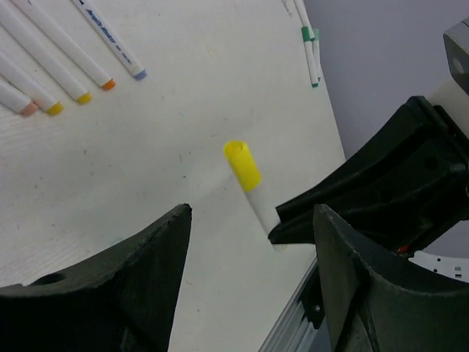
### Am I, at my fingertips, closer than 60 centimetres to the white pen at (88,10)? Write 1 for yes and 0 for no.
1

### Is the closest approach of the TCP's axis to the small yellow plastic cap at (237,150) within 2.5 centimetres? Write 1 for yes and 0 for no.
1

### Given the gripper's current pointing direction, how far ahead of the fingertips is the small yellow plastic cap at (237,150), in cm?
That'd be 3.1 centimetres.

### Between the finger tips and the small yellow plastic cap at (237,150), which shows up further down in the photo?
The finger tips are further down in the photo.

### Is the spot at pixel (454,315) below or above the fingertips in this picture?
In the picture, the spot at pixel (454,315) is below the fingertips.

